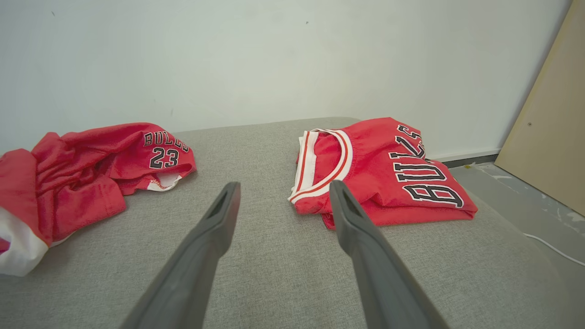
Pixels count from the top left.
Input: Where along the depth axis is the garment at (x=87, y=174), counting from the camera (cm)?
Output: Somewhere near 26.1 centimeters.
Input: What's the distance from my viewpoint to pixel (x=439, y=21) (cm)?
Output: That's 61.9 centimeters.
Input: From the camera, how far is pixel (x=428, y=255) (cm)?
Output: About 21.8 centimeters from the camera.
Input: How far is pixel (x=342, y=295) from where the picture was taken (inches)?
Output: Roughly 7.4 inches.
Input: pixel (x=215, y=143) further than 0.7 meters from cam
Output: No
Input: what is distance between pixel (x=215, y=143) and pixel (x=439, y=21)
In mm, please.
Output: Around 718 millimeters, point to point.
